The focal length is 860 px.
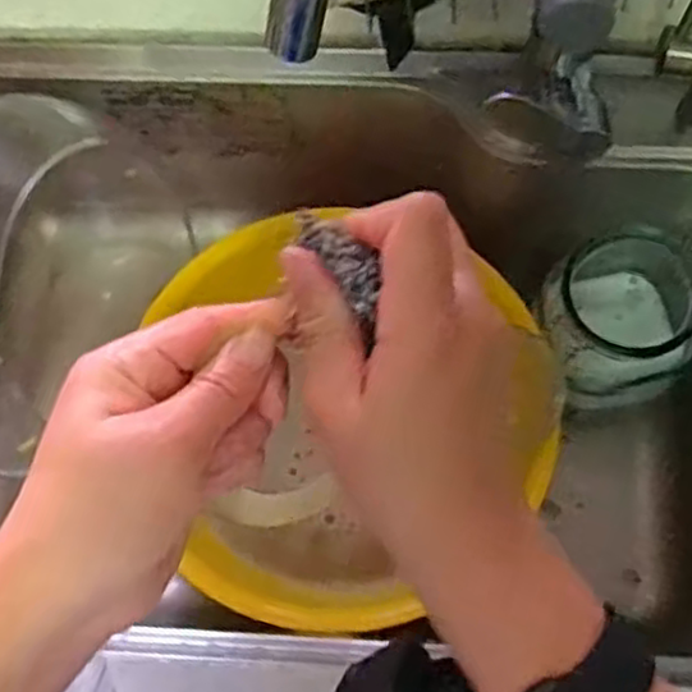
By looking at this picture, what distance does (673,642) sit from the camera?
2.073ft

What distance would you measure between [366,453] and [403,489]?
0.054ft

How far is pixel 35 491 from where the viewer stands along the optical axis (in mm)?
265

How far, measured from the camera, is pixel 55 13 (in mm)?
637

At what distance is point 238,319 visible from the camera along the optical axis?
300 millimetres

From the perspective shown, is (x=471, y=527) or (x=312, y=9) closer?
(x=471, y=527)

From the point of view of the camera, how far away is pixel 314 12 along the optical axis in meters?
0.349

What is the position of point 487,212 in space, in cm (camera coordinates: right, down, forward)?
(11.7, -10.9, 70.9)

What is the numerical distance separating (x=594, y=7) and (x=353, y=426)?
1.033 feet

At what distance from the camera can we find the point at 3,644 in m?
0.255

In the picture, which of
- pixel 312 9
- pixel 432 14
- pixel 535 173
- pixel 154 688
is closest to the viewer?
pixel 312 9

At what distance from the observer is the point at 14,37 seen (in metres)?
0.639

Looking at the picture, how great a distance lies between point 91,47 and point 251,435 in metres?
0.447

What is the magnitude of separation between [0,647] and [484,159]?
537 mm

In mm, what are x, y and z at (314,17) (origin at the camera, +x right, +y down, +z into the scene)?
(-13, -133, 352)

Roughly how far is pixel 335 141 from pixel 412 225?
443 mm

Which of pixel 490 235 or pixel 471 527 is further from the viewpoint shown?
pixel 490 235

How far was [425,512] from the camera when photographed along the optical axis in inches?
10.89

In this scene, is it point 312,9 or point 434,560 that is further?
point 312,9

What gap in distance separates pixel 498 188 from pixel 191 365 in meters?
0.455

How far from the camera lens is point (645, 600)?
680 millimetres

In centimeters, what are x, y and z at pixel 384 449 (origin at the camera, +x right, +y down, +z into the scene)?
(1.2, 3.3, 27.6)

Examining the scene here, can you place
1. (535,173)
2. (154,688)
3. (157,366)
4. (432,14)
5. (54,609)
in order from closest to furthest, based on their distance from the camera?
(54,609)
(157,366)
(154,688)
(432,14)
(535,173)
